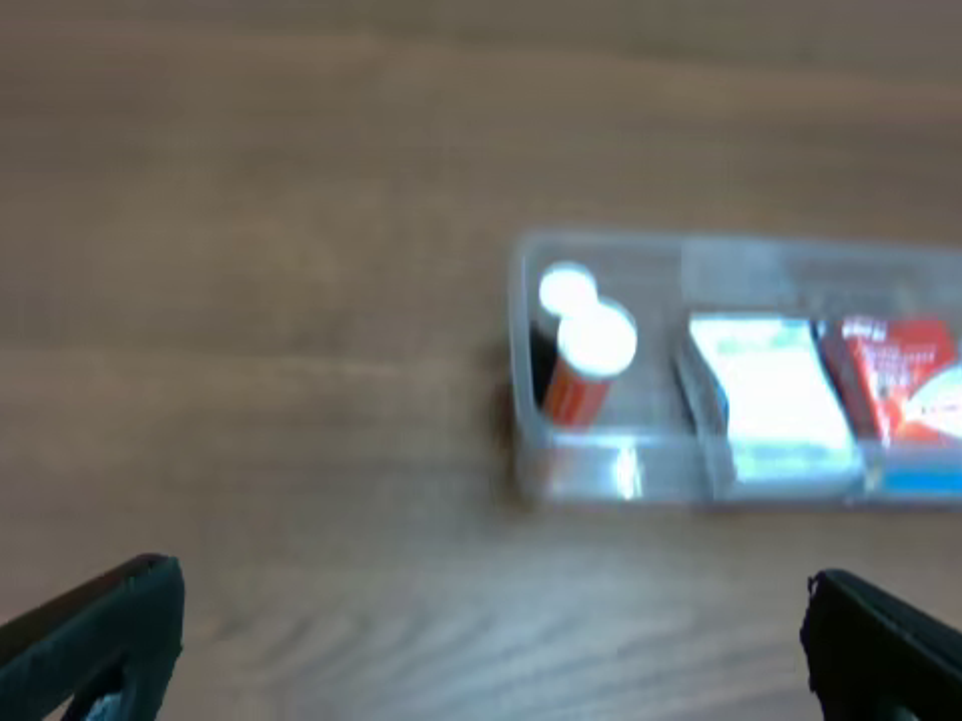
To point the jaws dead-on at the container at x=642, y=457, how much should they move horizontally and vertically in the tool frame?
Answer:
Right by 7.4cm, then down by 11.2cm.
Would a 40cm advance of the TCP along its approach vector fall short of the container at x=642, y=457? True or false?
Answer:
False.
